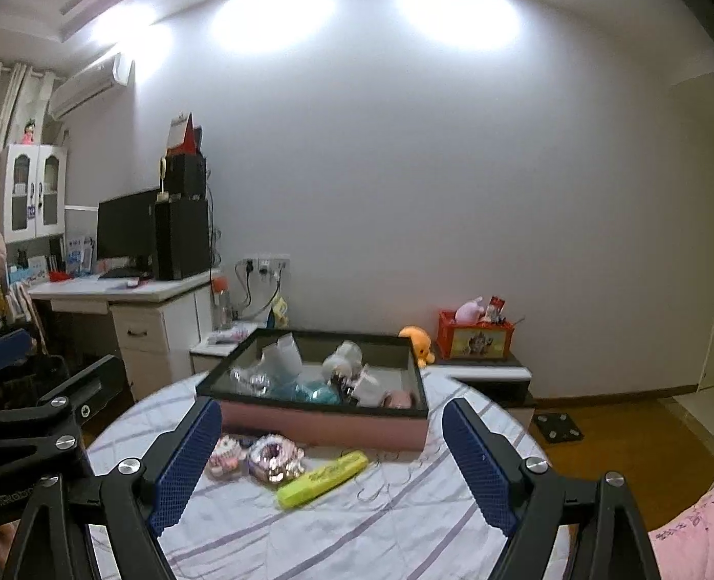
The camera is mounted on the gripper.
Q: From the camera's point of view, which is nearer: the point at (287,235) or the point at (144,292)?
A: point at (144,292)
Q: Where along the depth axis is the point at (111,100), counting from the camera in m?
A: 1.37
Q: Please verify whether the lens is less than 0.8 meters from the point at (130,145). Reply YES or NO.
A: NO
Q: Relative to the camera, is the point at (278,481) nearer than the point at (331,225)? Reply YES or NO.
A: YES
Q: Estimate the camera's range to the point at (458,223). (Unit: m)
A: 1.42
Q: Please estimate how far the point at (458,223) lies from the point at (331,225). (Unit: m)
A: 0.60
